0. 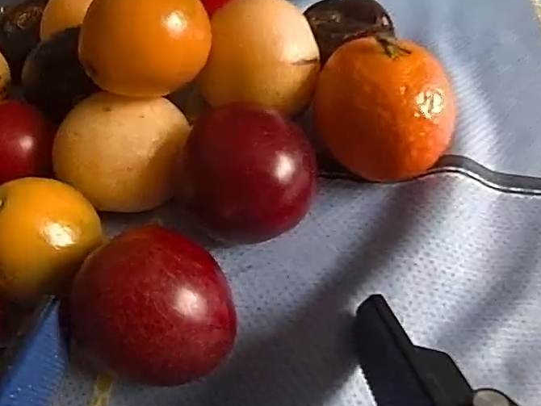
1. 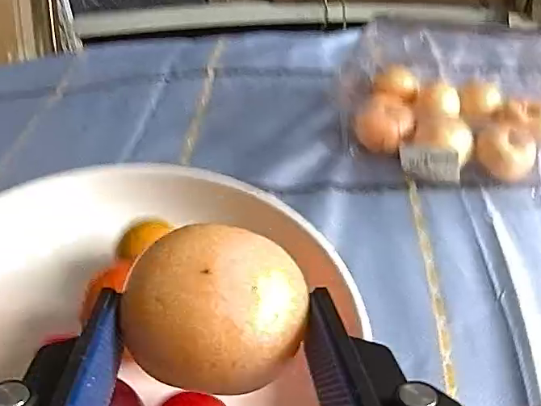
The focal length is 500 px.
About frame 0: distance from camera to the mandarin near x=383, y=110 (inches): 5.3
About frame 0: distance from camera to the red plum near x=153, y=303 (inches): 4.2
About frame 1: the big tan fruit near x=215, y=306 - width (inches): 1.7
